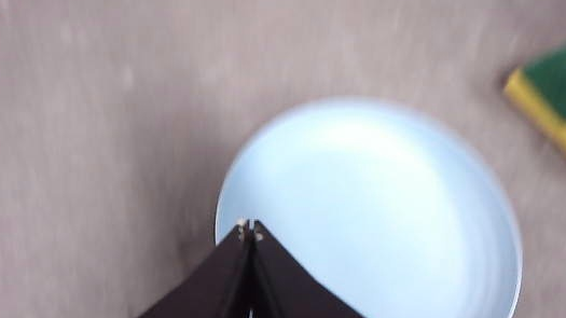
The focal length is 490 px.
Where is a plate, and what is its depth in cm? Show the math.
Location: (388, 208)
Endpoints: (250, 141), (519, 283)
Span in the image = sqrt((519 - 250)^2 + (283 - 141)^2) = 304 px
Real span ≈ 20.2 cm
Depth = focal length * real span / span in the image = 490 * 20.2 / 304 = 32.6 cm
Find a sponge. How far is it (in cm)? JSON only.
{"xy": [547, 88], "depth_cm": 40.5}
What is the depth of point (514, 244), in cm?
32.7
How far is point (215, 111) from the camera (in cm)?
41.5
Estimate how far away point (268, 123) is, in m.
0.408
